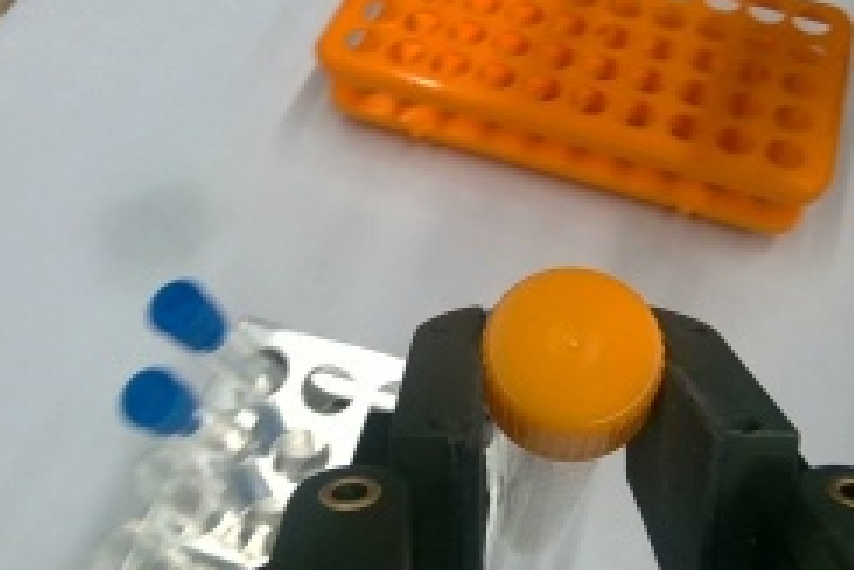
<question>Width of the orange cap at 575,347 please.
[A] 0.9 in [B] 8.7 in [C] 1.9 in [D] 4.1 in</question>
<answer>[A]</answer>
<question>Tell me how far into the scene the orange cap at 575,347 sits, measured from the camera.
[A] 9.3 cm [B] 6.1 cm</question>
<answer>[A]</answer>
